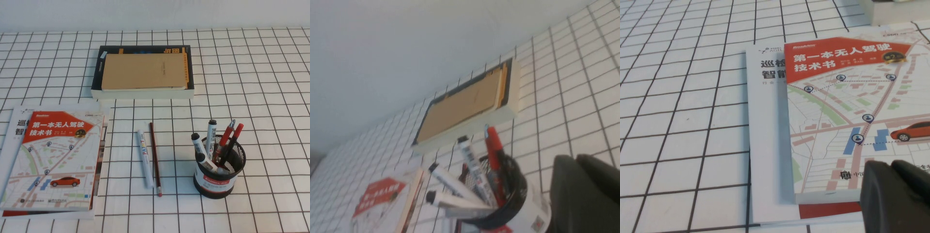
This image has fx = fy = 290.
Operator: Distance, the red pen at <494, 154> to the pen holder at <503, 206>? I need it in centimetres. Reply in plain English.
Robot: Looks like 6.2 centimetres.
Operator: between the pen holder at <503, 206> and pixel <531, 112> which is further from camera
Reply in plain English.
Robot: Pixel <531, 112> is the more distant one.
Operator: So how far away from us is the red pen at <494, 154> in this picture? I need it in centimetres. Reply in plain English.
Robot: I'd estimate 32.6 centimetres.
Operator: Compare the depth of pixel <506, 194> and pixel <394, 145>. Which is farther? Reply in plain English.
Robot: The farther one is pixel <394, 145>.
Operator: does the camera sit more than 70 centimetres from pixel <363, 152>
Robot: yes
